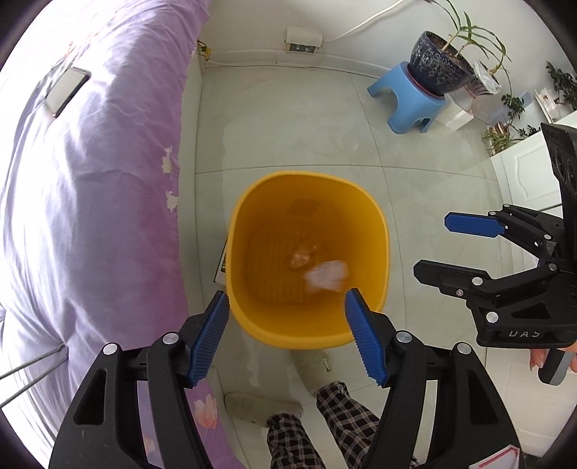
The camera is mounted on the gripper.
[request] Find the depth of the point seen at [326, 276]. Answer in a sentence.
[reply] It's about 42.3 cm away.
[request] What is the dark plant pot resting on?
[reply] A small blue stool.
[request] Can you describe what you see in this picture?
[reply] A wide-angle view looks down past black gripper jaws with blue tips at a room with a pale tiled floor, a bed with a purple sheet, an open bin, potted plants and a person in checkered pants.
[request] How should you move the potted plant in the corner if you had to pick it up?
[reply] Hold the pot and keep it upright.
